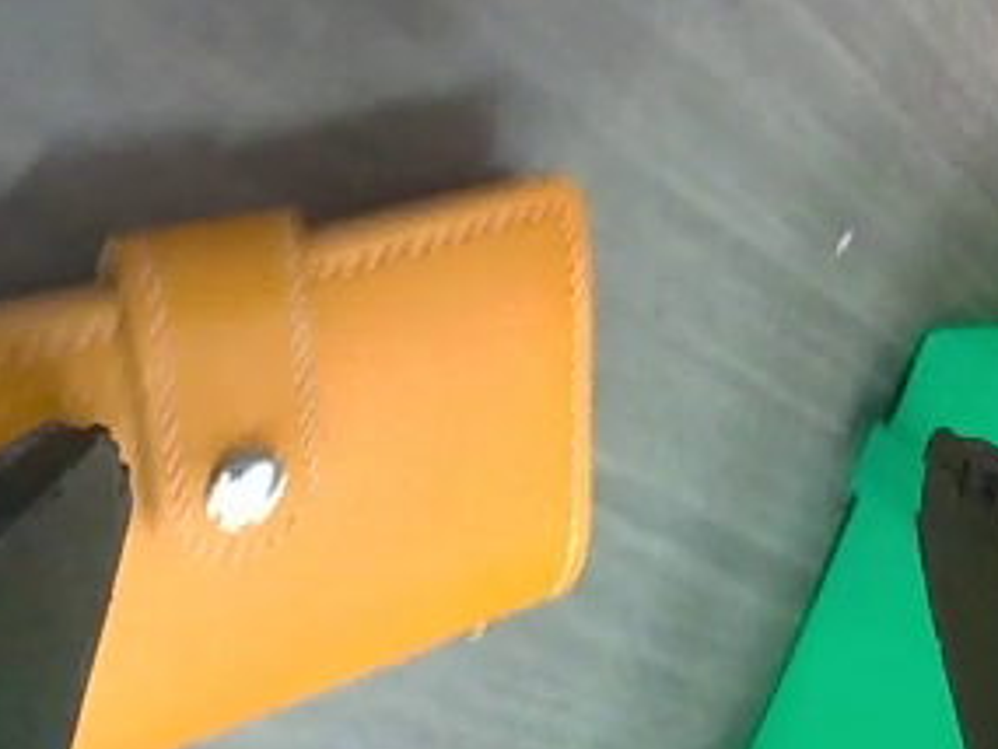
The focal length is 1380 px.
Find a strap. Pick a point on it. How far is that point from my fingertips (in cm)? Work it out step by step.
Where the fingertips would meet: at (515, 449), depth ≈ 14.9 cm
Strap: at (211, 362), depth ≈ 15.8 cm
Ahead = object depth - fingertip depth = 15.8 - 14.9 = 0.9 cm
Right of the fingertips ≈ -3.5 cm
Down from the fingertips ≈ -0.9 cm
Distance = √(ahead² + right² + down²) = √(0.9² + (-3.5)² + (-0.9)²) = 3.7 cm
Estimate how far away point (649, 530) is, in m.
0.24
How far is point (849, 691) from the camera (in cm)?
26.7
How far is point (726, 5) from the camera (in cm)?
19.9
